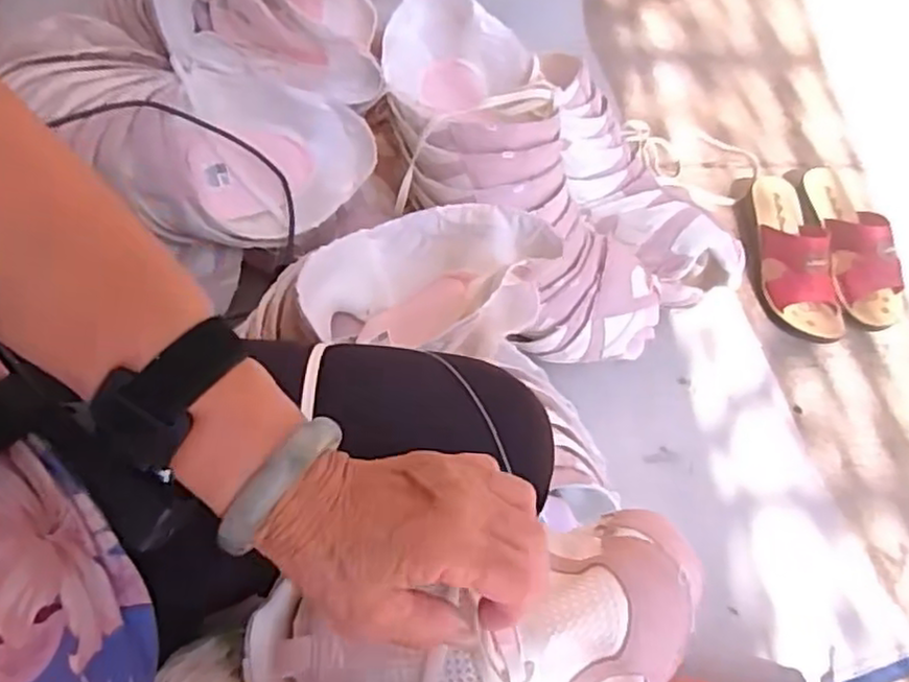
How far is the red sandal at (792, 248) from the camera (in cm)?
88.9
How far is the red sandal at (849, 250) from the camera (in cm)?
91.0
